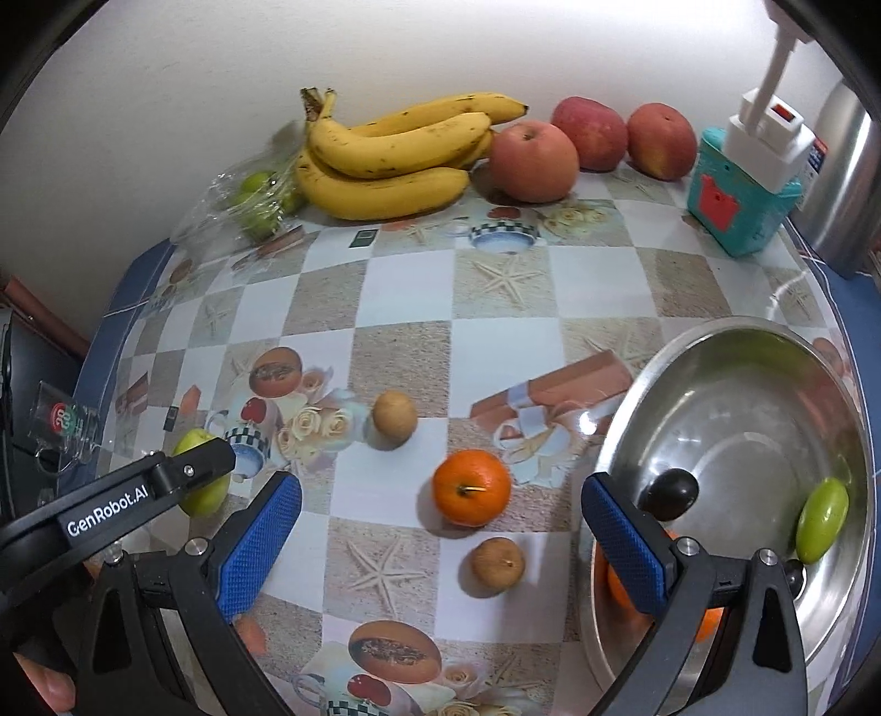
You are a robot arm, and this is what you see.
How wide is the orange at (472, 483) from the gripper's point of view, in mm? 36mm
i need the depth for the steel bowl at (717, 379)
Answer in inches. 5.9in
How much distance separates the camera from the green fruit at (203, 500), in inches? 5.5in
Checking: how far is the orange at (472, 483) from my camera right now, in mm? 143mm
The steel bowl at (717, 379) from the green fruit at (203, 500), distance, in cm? 29.7cm
